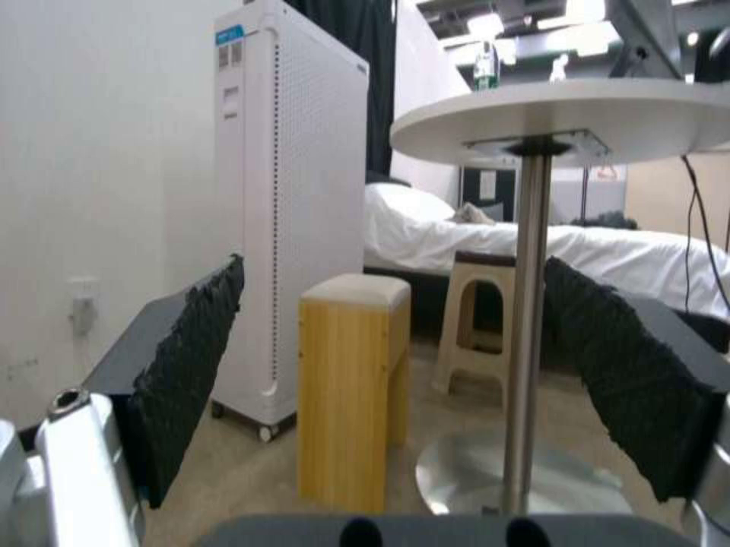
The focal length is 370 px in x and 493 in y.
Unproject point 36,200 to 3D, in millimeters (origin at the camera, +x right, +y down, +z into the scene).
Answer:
(-960, -159, 1064)

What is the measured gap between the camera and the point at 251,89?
3.535 feet

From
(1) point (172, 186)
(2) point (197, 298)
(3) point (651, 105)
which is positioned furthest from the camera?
(1) point (172, 186)

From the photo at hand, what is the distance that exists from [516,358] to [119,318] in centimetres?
129.2

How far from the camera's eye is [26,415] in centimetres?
108.5

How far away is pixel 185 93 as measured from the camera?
141.8 centimetres

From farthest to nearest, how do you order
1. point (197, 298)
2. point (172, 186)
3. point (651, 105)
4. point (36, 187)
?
point (172, 186) → point (36, 187) → point (651, 105) → point (197, 298)

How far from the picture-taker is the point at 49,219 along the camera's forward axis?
1.093m

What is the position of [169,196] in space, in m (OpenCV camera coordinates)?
(-0.750, -0.219, 1.398)

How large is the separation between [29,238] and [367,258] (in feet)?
4.801

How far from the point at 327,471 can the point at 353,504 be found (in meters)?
0.087

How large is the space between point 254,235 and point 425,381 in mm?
920

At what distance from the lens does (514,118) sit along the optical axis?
0.722 meters

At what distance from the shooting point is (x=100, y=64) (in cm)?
117.3

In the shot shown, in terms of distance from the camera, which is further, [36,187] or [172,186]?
[172,186]

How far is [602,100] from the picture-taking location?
0.621m

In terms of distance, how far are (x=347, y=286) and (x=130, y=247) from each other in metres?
0.844

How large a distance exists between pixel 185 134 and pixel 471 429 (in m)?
1.355

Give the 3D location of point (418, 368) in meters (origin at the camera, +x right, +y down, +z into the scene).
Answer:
(0.246, 0.344, 1.772)

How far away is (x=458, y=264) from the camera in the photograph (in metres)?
1.540

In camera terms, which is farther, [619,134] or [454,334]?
[454,334]

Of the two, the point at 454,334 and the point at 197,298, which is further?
the point at 454,334

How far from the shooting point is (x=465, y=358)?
149.6cm
